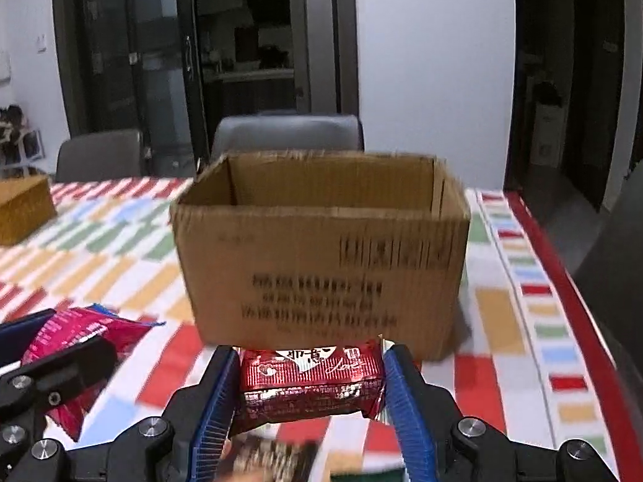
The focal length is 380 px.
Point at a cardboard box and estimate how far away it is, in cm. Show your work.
Position in the image: (300, 248)
Edge pixels: (175, 241), (464, 260)
Size in pixels = √((464 - 175)² + (260 - 241)²) = 290 px
True size ≈ 22.5 cm
Depth = focal length · true size / size in pixels = 380 · 22.5 / 290 = 29.5 cm
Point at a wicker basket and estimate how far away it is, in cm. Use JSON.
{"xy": [4, 212], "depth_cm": 56.5}
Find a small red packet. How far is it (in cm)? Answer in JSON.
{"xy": [282, 385], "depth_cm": 11.0}
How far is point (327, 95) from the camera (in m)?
1.531
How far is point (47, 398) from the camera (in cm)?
9.5
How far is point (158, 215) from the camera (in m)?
0.657
